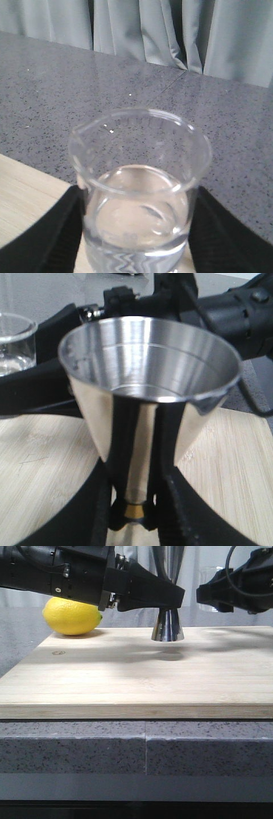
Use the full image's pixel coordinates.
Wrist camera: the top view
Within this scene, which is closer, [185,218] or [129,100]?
[185,218]

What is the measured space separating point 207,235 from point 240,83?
0.40m

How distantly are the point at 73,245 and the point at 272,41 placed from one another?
1.425 ft

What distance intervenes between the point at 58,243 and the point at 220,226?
0.05 metres

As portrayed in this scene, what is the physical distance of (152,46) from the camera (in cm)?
50.3

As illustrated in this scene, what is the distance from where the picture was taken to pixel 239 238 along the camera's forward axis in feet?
0.25

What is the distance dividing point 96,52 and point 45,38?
0.470 ft

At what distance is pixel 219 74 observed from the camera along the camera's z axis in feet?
1.51

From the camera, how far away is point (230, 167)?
0.896ft

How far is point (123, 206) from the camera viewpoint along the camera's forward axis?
0.322 feet

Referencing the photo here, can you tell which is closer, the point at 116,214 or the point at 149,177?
the point at 116,214

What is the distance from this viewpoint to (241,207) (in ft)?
0.76

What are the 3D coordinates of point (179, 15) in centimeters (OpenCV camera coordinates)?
(6.9, -19.3, 44.3)

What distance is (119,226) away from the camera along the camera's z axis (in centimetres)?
9.7

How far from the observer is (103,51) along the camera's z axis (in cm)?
55.2

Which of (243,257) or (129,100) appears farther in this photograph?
(129,100)

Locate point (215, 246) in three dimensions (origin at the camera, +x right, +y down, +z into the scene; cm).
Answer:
(2.4, 3.3, 8.4)
